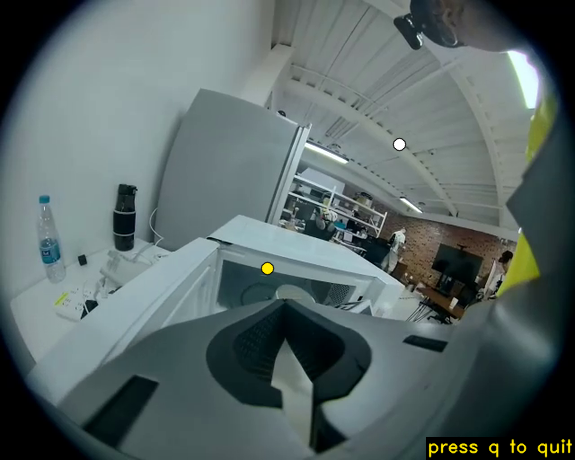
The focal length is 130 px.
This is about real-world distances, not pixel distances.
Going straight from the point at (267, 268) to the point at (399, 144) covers 305 cm.
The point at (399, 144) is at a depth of 179 cm.
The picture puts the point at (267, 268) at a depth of 22 cm.
